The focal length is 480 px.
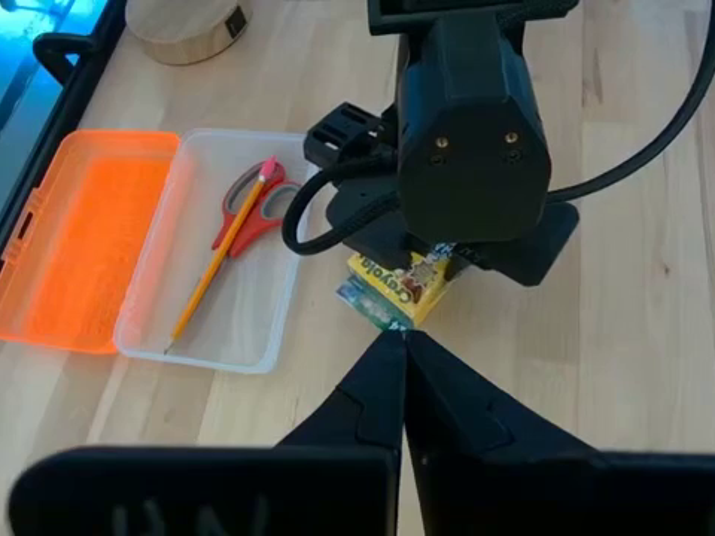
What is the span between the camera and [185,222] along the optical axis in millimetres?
455

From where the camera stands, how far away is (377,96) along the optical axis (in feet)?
1.604

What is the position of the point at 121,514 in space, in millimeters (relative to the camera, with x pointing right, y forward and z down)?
(-18, 36, 19)

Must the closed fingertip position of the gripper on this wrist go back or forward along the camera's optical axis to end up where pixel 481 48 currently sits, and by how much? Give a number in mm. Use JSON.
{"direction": "forward", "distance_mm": 67}

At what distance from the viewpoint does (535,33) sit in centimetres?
49.3

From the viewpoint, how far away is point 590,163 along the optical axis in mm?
424

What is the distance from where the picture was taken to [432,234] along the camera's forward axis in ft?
0.660

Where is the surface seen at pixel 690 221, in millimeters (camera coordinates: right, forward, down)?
(272, 391, -38)

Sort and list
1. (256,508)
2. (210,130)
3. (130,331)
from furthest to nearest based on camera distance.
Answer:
(210,130) > (130,331) > (256,508)

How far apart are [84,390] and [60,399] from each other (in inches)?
0.85

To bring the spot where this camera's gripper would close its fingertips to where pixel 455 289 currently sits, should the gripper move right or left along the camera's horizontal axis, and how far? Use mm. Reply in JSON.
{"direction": "right", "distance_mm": 70}

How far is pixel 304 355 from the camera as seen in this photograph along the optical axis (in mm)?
393

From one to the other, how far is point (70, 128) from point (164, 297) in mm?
248

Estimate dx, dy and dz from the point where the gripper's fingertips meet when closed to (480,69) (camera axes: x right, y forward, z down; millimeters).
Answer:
(33, 61, -91)

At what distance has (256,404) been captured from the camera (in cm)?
38.2

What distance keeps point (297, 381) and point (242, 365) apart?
0.047m

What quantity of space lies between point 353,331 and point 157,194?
0.245 metres

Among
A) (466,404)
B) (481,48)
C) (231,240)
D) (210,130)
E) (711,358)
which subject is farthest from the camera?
(210,130)

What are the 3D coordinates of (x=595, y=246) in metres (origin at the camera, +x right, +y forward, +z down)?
(0.195, 0.394, -0.018)

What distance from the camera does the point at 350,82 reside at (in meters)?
0.501

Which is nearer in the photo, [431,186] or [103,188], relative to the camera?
[431,186]

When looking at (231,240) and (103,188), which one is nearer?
(231,240)

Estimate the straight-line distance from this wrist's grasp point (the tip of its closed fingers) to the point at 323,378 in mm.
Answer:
284

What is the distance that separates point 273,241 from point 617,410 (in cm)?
30.6

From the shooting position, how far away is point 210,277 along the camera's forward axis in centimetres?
41.7

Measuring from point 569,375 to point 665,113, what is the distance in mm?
263

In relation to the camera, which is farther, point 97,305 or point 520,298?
point 97,305
